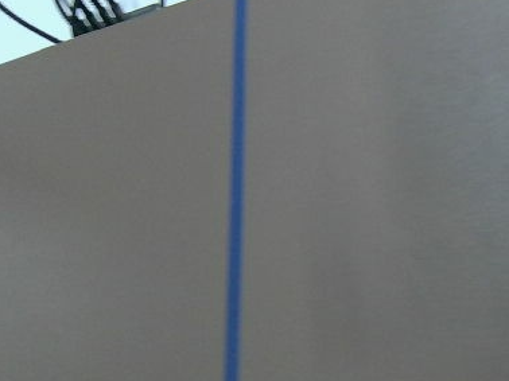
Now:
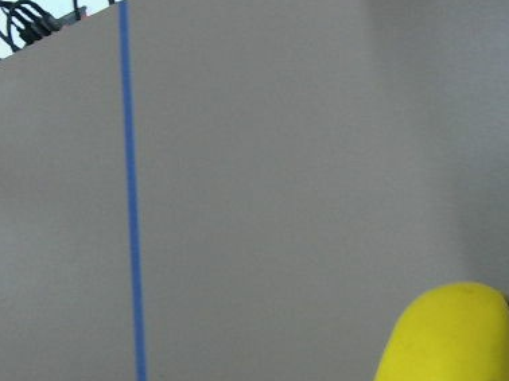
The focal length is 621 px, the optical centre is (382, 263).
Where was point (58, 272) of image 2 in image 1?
[118, 285]
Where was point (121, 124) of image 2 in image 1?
[226, 116]
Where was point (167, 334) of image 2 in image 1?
[273, 375]
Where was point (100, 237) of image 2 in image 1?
[183, 246]
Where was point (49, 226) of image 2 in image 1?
[111, 228]
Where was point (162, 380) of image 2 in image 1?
out of view
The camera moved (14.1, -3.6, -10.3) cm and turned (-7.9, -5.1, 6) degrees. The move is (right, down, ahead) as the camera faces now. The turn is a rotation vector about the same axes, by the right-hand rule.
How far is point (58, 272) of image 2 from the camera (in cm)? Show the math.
Same point in image 1: (118, 285)
Lens distortion: small
Without the rotation = (118, 285) rotated by (7.9, 5.1, -6) degrees = (180, 224)
Shift in x = 180 - 58 = 122 px
Pixels from centre = 180 - 382 = -202 px
Depth = (focal length · move right - pixels from centre · move ahead) / shift = (621 · 14.1 - (-202) · (-10.3)) / 122 = (8756.1 - 2080.6) / 122 = 6675.5 / 122 = 54.7 cm
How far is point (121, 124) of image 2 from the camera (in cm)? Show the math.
Same point in image 1: (226, 116)
Lens distortion: small
Without the rotation = (226, 116) rotated by (7.9, 5.1, -6) degrees = (259, 41)
Shift in x = 259 - 121 = 138 px
Pixels from centre = 259 - 382 = -123 px
Depth = (focal length · move right - pixels from centre · move ahead) / shift = (621 · 14.1 - (-123) · (-10.3)) / 138 = (8756.1 - 1266.9) / 138 = 7489.2 / 138 = 54.3 cm
